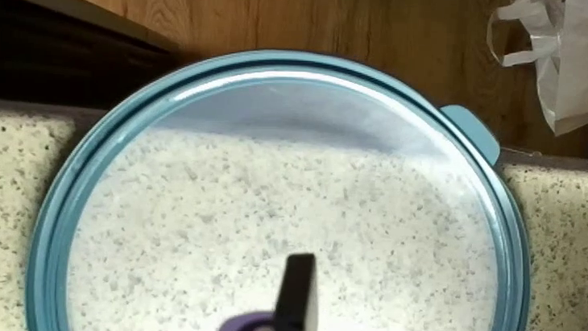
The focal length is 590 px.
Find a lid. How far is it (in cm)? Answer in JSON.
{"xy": [275, 156], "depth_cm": 35.4}
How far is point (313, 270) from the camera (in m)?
0.14
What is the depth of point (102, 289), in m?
0.36
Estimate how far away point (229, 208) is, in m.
0.36
